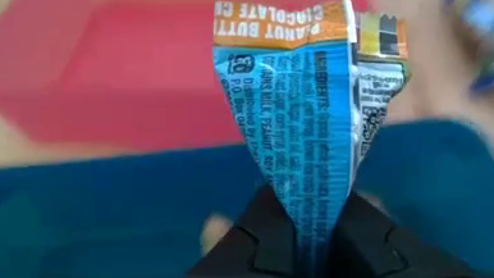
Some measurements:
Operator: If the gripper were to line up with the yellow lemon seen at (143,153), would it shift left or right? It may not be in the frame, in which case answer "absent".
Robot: absent
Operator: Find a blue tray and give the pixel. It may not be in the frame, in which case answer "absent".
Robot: (37,224)
